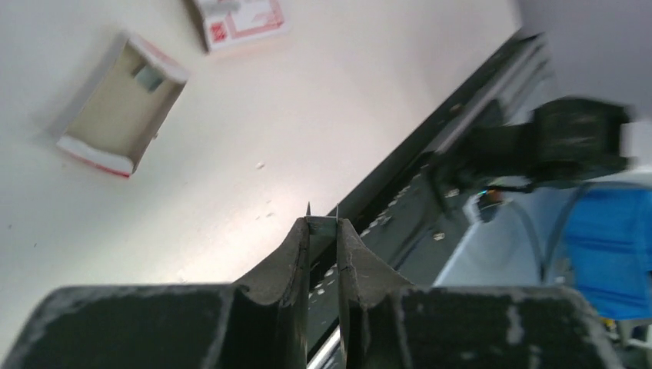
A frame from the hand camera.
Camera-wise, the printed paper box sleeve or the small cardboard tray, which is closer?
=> The small cardboard tray.
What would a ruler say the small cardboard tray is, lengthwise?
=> 78 millimeters.
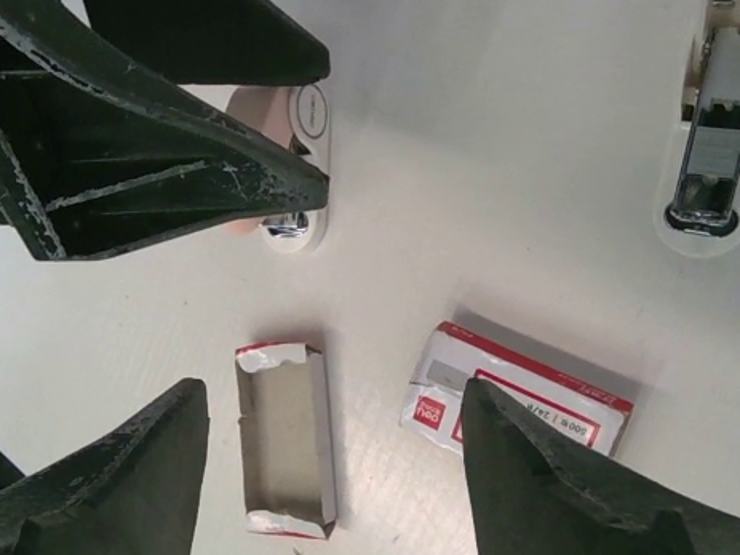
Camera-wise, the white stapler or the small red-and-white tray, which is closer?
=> The white stapler.
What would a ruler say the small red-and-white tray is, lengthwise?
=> 75 millimeters.
